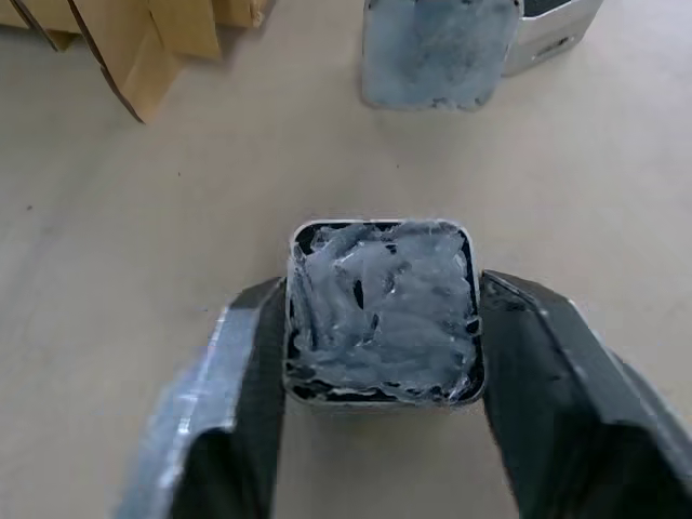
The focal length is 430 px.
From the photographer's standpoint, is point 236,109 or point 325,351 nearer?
point 325,351

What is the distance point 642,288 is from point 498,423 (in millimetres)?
69

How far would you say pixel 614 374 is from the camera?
61mm

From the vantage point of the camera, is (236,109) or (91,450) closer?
(91,450)

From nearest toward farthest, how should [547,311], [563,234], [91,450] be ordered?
[547,311]
[91,450]
[563,234]

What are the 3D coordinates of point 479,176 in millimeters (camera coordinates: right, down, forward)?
(44, -26, 136)

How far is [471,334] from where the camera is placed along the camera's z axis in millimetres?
92

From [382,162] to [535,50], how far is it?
0.07 m

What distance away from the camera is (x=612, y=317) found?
0.11m

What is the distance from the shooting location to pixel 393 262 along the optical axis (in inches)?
3.90

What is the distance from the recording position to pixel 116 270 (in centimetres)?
12.2

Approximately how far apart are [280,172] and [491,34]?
7.6 cm

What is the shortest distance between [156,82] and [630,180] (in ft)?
0.53

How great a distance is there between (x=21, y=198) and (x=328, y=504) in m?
0.13

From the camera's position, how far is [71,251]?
0.12 metres

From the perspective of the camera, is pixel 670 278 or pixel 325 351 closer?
pixel 325 351

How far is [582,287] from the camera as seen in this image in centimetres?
11.8

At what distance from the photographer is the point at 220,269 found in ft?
0.40

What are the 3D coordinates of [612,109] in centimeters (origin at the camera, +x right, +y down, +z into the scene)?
(9.5, -5.2, 14.8)

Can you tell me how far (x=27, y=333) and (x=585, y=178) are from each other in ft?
0.56

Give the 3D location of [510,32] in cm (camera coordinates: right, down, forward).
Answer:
(5.0, -6.6, 12.5)

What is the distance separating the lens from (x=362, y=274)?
98 millimetres

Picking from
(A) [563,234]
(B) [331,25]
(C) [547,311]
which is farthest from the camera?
(B) [331,25]
